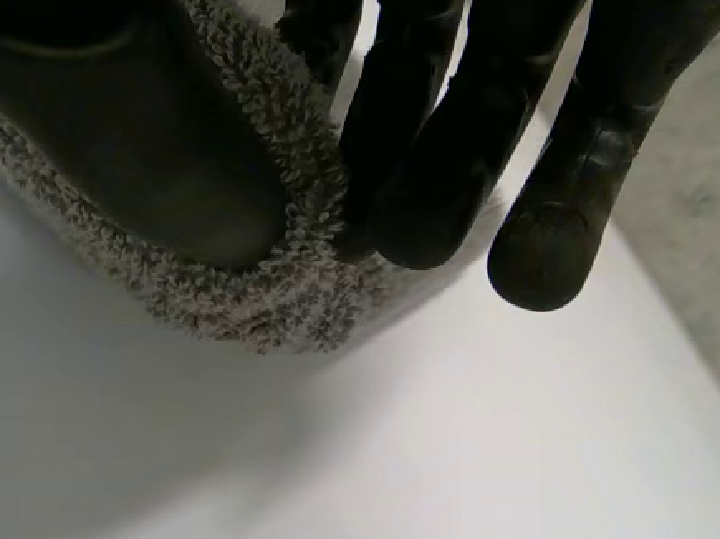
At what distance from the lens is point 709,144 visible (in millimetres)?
598

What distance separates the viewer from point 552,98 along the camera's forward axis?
664 mm

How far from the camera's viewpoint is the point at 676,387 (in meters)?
0.527

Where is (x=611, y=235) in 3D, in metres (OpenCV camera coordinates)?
(0.235, -0.031, 0.622)

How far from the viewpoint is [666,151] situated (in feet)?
2.023

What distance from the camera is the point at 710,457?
0.503 metres

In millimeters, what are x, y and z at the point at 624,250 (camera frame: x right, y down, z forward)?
(247, -17, 620)

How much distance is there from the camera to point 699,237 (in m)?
0.607

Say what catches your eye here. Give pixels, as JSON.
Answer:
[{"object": "folded grey terry-cloth towel", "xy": [257, 290]}]

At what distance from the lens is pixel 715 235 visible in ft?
1.966

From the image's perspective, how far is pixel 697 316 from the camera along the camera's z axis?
61.0 cm
